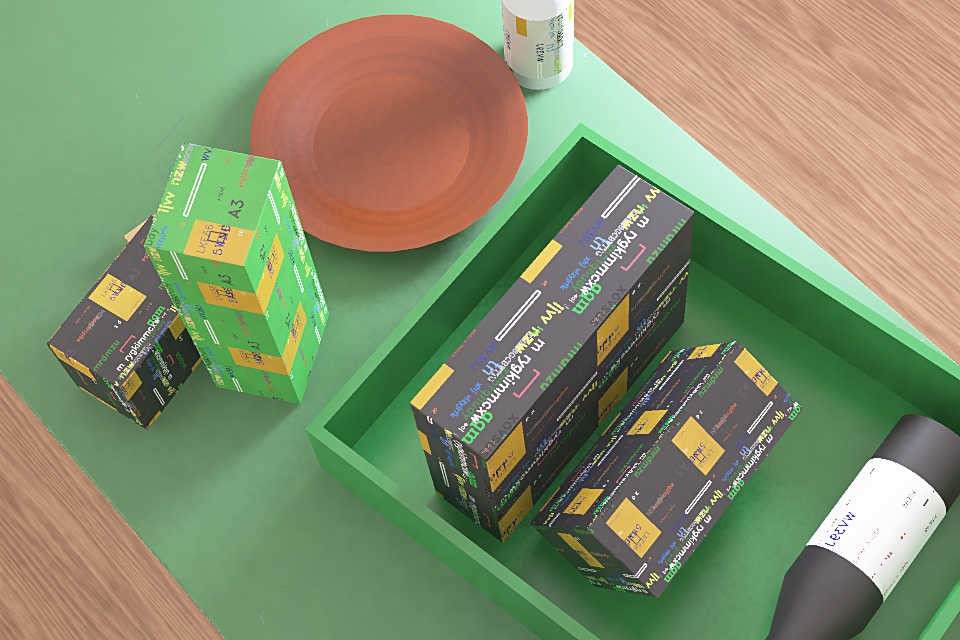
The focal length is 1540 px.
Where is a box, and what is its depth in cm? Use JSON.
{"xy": [667, 468], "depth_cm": 96.5}
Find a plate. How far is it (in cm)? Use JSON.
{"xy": [392, 131], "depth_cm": 120.2}
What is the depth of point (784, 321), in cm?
111.7
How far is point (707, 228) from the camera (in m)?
1.088
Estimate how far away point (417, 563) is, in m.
1.056
